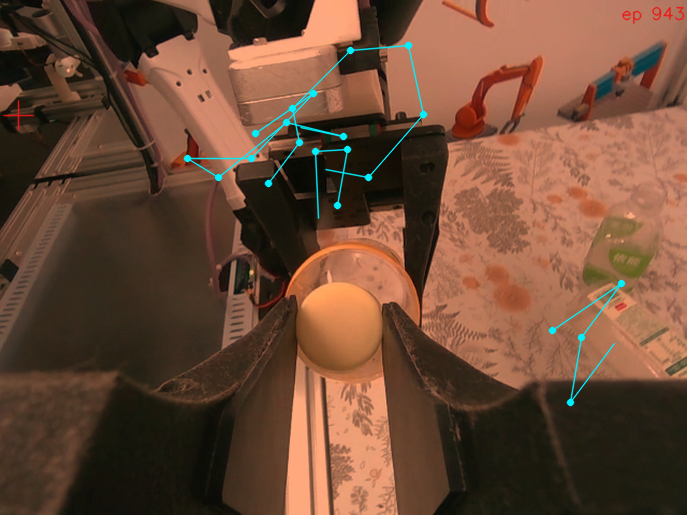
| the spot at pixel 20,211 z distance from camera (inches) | 32.8 |
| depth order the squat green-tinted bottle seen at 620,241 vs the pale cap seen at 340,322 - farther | squat green-tinted bottle |
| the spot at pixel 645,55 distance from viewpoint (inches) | 30.8 |
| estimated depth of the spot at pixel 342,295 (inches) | 5.4 |
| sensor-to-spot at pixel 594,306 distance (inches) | 18.4 |
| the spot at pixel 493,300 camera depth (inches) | 21.9 |
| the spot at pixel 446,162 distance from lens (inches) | 7.9 |
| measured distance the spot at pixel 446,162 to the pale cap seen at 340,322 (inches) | 4.1 |
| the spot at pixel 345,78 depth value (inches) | 6.8 |
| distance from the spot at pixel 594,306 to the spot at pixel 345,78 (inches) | 16.8 |
